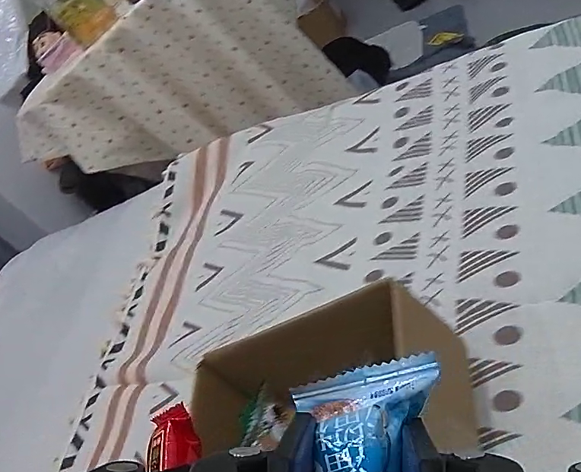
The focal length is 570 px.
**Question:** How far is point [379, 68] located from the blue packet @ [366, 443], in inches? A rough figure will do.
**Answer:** Around 65in.

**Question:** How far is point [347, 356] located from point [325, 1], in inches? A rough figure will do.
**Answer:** Around 77in.

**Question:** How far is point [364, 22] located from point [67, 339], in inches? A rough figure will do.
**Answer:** Around 68in.

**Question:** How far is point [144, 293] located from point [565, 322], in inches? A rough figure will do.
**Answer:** Around 21in.

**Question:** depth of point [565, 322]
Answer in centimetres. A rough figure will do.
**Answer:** Looks like 32cm.

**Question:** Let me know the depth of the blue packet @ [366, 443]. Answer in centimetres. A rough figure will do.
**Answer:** 12cm.

